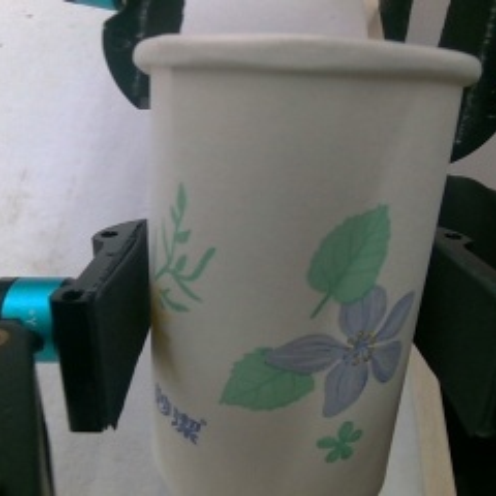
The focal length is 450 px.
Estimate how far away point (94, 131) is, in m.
0.217
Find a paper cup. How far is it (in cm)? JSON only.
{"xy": [304, 120], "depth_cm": 5.9}
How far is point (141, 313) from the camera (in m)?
0.091
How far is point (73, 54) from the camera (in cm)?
24.3
